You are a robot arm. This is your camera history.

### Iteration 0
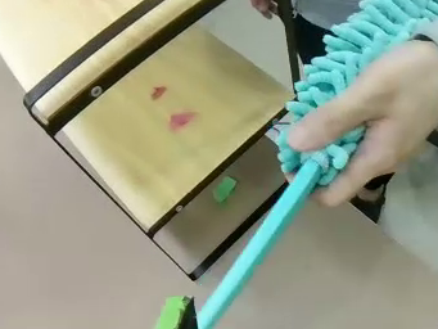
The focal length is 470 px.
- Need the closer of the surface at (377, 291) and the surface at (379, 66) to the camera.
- the surface at (379, 66)

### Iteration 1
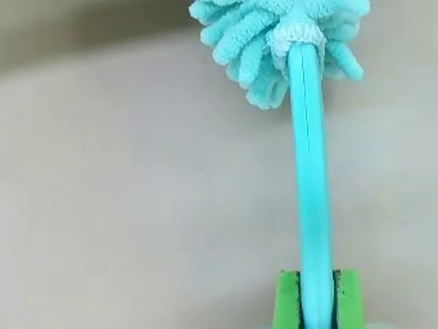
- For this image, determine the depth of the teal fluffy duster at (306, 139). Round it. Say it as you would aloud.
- thirteen centimetres
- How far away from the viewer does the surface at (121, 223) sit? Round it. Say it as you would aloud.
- twenty-seven centimetres
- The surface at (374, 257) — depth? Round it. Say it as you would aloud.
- twenty-five centimetres
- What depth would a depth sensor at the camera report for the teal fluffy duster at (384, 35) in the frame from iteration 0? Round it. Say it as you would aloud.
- thirty centimetres
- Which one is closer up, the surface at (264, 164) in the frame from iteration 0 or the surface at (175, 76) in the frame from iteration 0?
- the surface at (175, 76) in the frame from iteration 0
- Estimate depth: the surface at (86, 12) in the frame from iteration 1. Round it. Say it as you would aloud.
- thirty centimetres
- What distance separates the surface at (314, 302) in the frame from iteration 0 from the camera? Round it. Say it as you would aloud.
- fifty-two centimetres
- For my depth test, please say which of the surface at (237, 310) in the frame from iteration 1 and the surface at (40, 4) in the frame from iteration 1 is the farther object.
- the surface at (40, 4) in the frame from iteration 1
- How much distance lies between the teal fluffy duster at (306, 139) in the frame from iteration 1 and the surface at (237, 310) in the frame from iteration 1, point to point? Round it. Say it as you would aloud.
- fifteen centimetres
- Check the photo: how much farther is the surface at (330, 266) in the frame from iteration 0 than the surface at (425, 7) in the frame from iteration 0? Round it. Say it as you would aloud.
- twenty-two centimetres
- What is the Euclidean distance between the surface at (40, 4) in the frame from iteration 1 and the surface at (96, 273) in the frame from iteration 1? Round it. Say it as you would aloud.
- nineteen centimetres
